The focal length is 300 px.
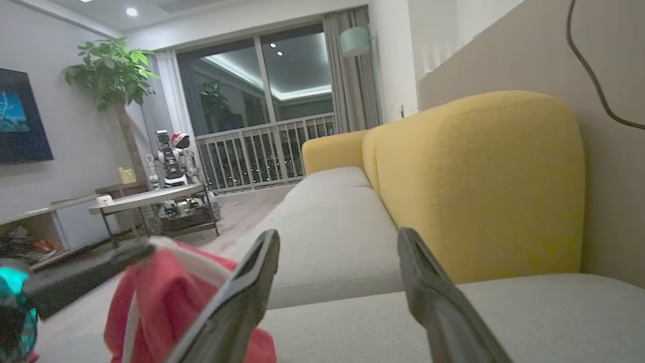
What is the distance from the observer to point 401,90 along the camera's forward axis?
211.8cm

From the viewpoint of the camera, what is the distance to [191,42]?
339.8cm

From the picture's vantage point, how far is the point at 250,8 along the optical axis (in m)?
3.255

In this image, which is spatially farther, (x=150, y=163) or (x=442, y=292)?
(x=150, y=163)

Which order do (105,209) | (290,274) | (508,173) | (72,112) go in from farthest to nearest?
(72,112), (105,209), (290,274), (508,173)

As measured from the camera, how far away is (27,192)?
2.131 metres

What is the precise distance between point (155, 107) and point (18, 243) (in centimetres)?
188.0

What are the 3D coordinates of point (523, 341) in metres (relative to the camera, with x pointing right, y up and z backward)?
(0.224, -0.179, -0.312)

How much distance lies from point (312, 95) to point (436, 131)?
3.122 meters

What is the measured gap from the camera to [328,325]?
409mm

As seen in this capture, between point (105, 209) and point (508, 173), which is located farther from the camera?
point (105, 209)

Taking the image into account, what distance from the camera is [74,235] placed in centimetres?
211.0

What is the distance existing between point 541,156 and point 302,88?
10.704ft

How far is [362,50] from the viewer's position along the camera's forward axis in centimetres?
299.7

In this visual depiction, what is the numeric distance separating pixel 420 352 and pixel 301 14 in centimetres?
353.7

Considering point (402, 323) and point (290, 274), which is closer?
point (402, 323)

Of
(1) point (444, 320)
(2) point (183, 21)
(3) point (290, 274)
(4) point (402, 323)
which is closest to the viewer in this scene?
(1) point (444, 320)

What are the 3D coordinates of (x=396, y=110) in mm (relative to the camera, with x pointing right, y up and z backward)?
(596, 571, -2352)

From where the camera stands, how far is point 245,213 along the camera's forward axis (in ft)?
9.732

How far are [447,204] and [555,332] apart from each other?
0.815ft

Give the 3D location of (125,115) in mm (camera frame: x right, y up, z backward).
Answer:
(-1936, 651, -2957)

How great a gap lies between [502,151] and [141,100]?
3.274m

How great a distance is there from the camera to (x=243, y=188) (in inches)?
143.34
